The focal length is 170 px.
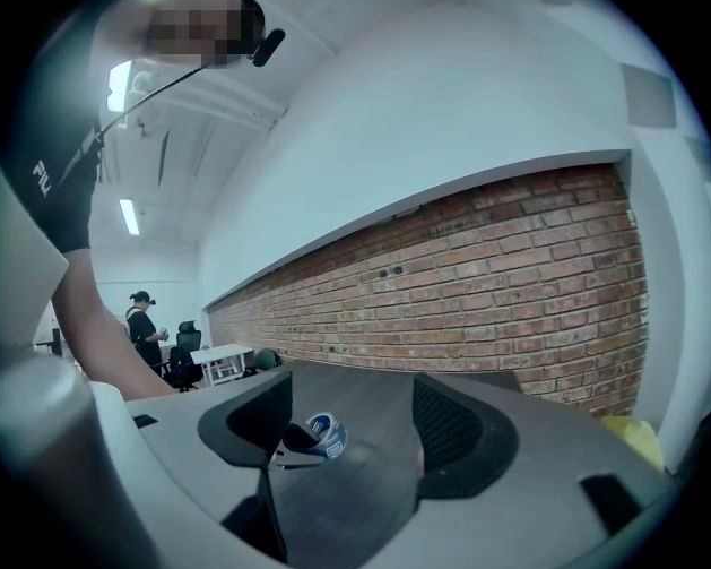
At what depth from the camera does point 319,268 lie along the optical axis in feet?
3.199

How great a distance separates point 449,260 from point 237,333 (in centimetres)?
227.4

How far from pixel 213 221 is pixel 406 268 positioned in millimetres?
3016

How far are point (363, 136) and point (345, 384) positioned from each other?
43.02 inches

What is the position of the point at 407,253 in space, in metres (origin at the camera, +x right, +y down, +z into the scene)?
(0.216, -0.127, 0.688)

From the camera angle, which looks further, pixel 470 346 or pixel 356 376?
pixel 356 376

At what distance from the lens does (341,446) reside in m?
0.238

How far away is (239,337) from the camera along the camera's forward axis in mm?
1802

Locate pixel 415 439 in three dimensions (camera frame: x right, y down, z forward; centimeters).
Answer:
(14.3, 36.7, 30.9)

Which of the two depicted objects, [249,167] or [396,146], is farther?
[249,167]

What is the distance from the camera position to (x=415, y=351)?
0.670m

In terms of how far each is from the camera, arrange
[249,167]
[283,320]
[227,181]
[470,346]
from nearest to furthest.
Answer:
[470,346] → [283,320] → [249,167] → [227,181]

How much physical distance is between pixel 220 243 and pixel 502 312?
263.6cm

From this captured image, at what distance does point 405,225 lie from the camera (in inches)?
27.12

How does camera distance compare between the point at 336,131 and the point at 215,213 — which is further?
the point at 215,213

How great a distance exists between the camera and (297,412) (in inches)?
19.14

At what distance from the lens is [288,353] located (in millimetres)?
1179

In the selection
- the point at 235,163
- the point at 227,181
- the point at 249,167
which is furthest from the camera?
the point at 227,181

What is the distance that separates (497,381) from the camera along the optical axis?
0.419 metres

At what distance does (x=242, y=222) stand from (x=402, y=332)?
1.604m

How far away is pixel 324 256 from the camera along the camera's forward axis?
947mm

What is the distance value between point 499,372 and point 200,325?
4.435m

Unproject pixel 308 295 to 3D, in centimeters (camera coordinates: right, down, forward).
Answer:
(-29.5, 7.0, 103.6)
